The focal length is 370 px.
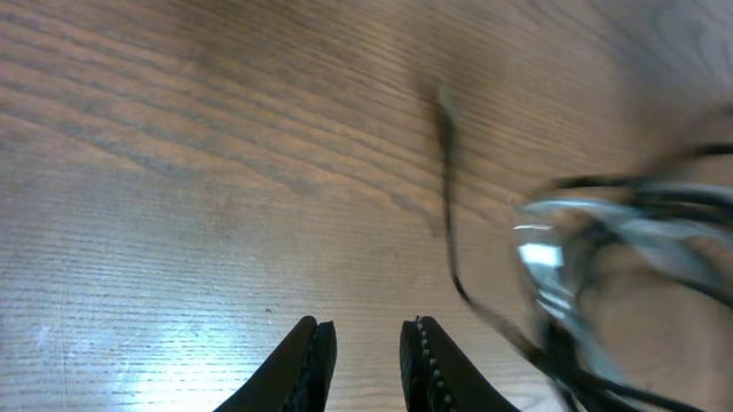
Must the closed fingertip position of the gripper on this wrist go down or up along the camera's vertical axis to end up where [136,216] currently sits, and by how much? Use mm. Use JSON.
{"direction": "up", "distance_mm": 28}

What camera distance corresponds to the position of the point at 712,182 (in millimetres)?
520

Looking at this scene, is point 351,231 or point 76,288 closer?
point 76,288

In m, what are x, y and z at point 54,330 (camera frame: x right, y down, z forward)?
(-0.178, 0.070, 0.208)

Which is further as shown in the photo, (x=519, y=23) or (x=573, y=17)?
(x=573, y=17)

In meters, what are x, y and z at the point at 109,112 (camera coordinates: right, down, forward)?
(-0.146, -0.053, 0.207)

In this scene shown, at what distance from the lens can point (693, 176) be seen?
49.4 cm

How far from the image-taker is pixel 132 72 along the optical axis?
0.688 ft

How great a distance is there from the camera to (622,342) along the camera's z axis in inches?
18.29

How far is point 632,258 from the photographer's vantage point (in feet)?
1.483

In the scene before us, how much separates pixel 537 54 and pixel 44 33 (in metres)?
0.364

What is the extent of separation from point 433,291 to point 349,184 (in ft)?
0.403

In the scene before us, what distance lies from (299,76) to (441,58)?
12.0 cm

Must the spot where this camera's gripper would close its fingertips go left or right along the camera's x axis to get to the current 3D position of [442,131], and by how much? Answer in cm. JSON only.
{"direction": "right", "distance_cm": 6.1}

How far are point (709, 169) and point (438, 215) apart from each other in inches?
18.17

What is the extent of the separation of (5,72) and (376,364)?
299mm

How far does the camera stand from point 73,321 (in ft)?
0.693

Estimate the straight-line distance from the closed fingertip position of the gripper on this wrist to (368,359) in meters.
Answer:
0.226

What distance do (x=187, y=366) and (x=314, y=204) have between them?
0.135 meters

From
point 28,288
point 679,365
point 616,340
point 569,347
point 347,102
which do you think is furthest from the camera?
point 679,365

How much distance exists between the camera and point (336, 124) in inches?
10.49

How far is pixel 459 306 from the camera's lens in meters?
0.339

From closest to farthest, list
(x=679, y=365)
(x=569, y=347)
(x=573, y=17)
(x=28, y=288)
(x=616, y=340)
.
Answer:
(x=28, y=288) → (x=573, y=17) → (x=569, y=347) → (x=616, y=340) → (x=679, y=365)

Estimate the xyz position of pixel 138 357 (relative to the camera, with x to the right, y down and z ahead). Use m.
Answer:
(-0.143, 0.094, 0.228)

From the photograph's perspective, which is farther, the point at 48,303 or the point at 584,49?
the point at 584,49

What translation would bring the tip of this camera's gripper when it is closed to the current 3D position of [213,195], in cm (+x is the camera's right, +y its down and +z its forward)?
(-9.8, -4.1, 14.1)

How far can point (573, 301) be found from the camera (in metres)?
0.411
